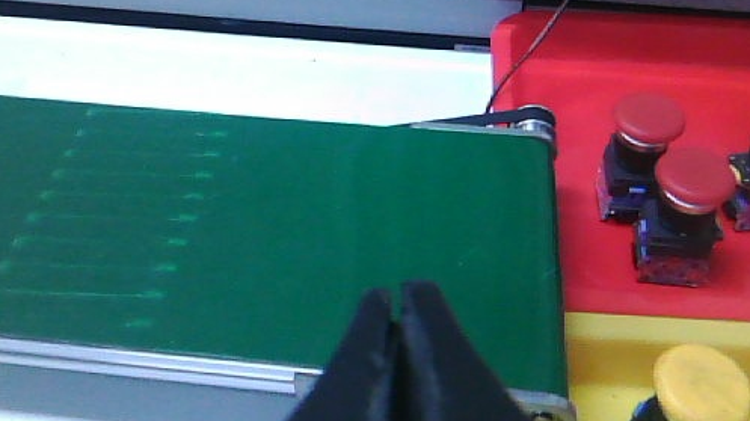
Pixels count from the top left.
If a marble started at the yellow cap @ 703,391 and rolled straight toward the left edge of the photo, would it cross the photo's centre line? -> yes
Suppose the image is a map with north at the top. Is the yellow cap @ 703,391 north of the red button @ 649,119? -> no
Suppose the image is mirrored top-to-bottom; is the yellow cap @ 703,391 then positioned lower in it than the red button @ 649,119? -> no
